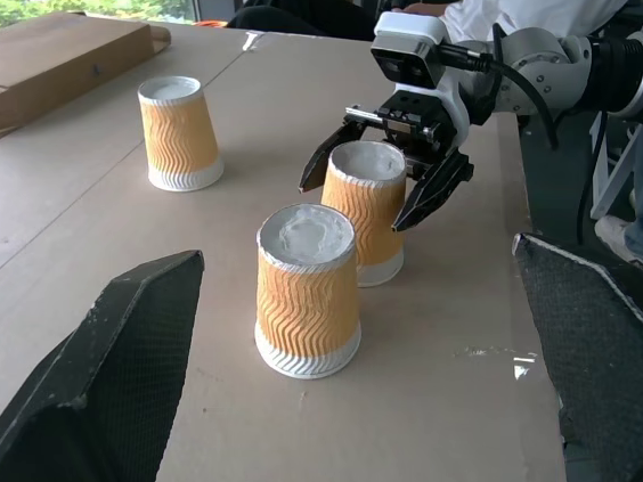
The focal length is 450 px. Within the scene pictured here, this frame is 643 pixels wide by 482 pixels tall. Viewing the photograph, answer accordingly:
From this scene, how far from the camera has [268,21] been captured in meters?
0.86

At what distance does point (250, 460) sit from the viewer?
0.23 meters

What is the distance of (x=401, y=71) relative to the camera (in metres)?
0.31

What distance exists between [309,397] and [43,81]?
0.50 meters

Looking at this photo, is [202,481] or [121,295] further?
[202,481]

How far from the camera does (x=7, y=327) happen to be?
0.30 m

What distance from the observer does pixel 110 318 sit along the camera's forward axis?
6.6cm

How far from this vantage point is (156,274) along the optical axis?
0.253ft

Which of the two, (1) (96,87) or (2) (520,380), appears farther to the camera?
(1) (96,87)

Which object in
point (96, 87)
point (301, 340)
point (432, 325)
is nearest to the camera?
point (301, 340)

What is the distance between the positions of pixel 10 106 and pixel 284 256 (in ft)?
1.45

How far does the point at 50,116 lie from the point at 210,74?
213 mm

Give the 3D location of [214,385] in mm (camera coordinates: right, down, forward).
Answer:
(-63, 86, 266)

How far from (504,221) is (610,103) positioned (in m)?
0.12

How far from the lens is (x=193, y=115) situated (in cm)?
39.3

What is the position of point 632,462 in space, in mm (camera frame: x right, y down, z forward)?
(45, 32, 65)

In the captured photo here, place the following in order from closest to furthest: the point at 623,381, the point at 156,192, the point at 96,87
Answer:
the point at 623,381 → the point at 156,192 → the point at 96,87

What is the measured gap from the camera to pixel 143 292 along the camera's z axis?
0.07m

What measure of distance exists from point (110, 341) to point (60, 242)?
0.35 meters

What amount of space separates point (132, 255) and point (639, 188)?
1202 millimetres

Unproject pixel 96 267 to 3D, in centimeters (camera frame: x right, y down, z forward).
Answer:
(-17.3, 2.0, 34.3)

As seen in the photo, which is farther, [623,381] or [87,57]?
[87,57]

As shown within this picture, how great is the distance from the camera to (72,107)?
1.809 feet
